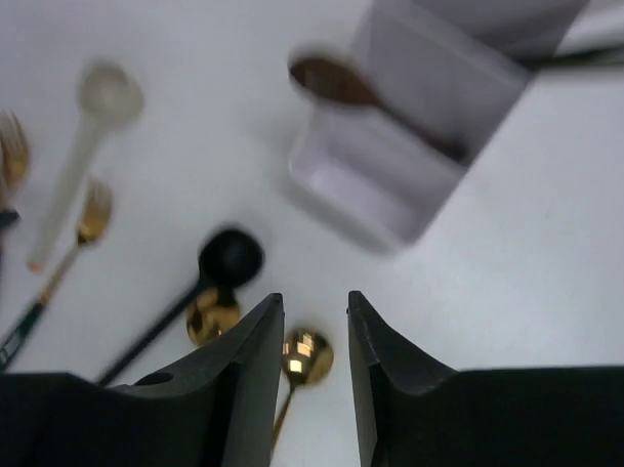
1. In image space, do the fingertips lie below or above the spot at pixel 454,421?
above
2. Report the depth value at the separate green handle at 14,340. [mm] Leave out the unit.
322
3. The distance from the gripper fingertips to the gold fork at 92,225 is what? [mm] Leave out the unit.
263
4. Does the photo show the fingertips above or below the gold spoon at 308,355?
above
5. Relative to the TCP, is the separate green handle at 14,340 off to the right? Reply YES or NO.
NO
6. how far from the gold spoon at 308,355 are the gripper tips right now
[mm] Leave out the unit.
162
